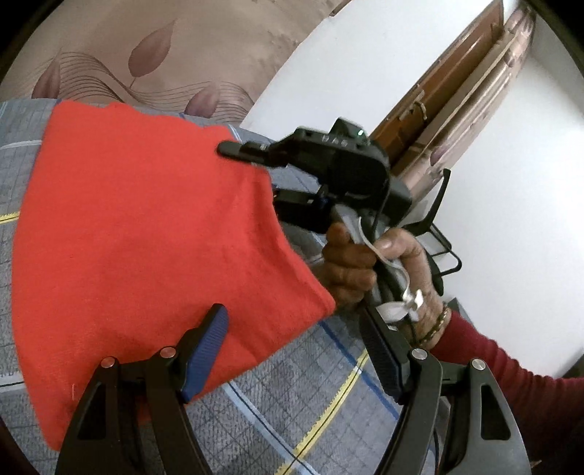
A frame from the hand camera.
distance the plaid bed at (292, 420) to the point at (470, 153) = 173.9 centimeters
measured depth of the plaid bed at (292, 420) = 10.9 centimeters
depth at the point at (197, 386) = 6.7 centimeters
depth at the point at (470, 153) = 108.9 centimeters
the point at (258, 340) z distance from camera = 12.3 centimeters
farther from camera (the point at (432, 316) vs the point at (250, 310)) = the point at (432, 316)
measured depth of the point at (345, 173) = 17.4 centimeters
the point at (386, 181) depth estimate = 16.9 centimeters
